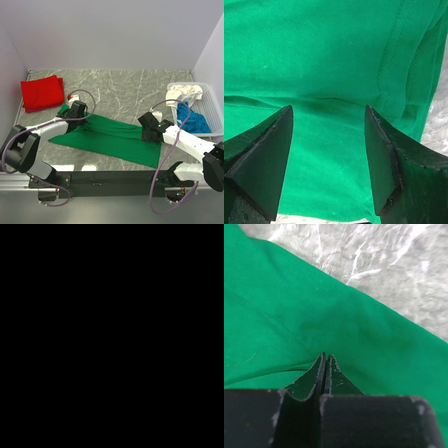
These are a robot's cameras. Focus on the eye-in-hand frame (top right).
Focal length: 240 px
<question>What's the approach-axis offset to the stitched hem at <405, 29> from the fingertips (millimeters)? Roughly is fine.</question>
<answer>Around 44 mm</answer>
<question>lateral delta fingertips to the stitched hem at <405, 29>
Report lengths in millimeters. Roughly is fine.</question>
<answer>49 mm to the right</answer>
